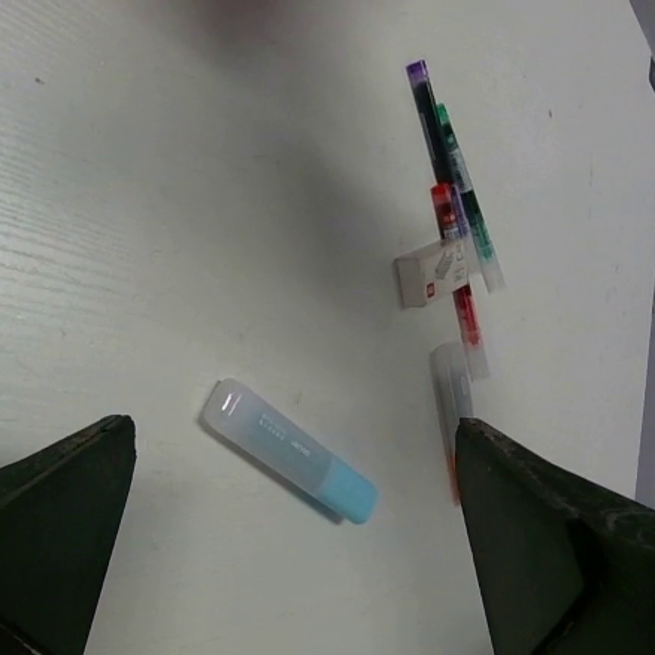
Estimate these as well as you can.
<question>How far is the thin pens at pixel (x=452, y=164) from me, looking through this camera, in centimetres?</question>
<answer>about 37.7 cm</answer>
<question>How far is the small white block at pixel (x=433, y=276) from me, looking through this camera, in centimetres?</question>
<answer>about 35.3 cm</answer>
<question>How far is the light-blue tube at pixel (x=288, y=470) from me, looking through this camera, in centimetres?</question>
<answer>about 27.8 cm</answer>
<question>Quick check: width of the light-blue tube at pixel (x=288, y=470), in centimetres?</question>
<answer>about 2.3 cm</answer>
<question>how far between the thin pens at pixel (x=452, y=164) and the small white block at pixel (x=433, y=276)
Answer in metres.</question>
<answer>about 0.082 m</answer>
